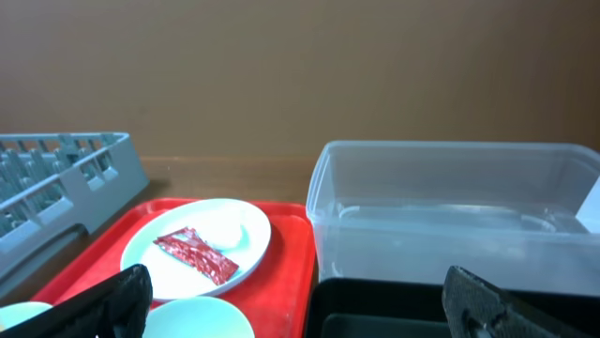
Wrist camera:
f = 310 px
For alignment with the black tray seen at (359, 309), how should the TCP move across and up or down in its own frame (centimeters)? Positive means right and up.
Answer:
[6.0, -17.6]
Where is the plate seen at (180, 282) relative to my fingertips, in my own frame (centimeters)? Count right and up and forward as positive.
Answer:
[-13.5, -19.0, 18.8]
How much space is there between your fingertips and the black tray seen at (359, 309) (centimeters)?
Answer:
23.3
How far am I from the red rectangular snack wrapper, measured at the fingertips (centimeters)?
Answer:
33.5
